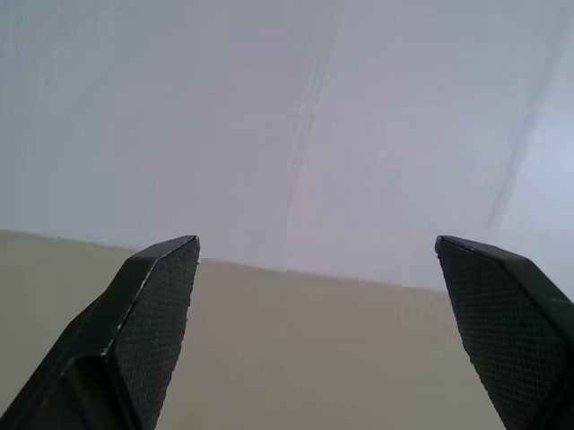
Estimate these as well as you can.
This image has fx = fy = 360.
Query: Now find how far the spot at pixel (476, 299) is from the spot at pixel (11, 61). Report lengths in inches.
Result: 24 inches
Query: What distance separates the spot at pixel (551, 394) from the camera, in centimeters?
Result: 6 centimeters
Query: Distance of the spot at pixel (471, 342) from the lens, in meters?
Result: 0.09 meters
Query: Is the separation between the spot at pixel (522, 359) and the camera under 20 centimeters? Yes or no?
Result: Yes
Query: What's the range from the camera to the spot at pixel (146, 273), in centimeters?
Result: 7 centimeters
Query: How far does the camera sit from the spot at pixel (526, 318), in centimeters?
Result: 7 centimeters
